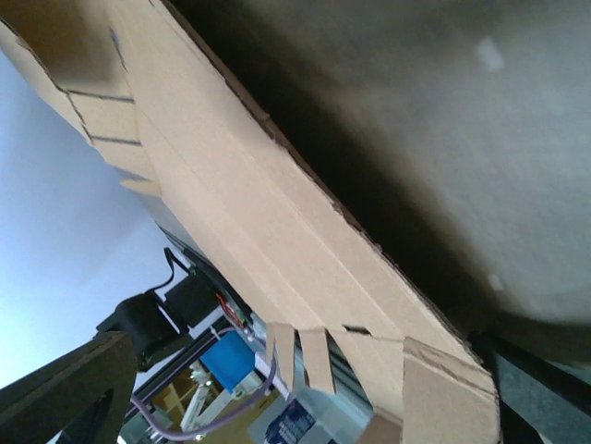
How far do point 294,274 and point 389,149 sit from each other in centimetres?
11.6

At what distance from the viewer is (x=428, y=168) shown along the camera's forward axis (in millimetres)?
72

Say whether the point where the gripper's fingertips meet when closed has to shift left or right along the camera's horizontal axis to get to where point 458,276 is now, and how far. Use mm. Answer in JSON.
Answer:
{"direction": "right", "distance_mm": 38}

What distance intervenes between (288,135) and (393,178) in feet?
0.12

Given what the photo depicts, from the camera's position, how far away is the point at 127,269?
744mm

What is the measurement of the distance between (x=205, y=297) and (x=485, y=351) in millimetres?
442

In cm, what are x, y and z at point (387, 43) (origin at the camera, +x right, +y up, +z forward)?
(1.6, 3.0, 6.1)

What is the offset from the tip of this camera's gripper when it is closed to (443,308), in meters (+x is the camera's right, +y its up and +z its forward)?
(0.041, 0.010, 0.005)

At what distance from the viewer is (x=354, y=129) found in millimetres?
81

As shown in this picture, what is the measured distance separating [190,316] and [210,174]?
34.3 cm

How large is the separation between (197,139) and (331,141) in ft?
0.30

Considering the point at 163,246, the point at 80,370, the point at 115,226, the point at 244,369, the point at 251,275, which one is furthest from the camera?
the point at 244,369

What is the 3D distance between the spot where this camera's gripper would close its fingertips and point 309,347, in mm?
154

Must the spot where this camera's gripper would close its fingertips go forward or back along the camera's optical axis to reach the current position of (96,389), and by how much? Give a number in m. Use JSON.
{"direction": "back", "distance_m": 0.017}

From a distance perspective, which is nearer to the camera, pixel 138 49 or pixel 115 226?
pixel 138 49

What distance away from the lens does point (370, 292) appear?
0.394ft

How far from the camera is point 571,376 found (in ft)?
0.22

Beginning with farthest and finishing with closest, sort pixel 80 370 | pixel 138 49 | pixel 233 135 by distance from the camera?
pixel 138 49, pixel 233 135, pixel 80 370

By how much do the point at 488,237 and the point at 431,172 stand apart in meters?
0.02

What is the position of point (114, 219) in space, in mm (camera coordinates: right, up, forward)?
(-359, 5, 715)

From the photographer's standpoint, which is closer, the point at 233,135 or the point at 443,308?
the point at 443,308

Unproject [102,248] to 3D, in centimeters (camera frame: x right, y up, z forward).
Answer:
(-38.1, -5.2, 71.2)

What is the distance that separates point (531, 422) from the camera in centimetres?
6.9

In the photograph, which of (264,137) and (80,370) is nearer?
(80,370)

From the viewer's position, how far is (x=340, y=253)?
11.8 cm

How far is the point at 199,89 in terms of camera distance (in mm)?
122

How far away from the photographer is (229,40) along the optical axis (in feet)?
0.32
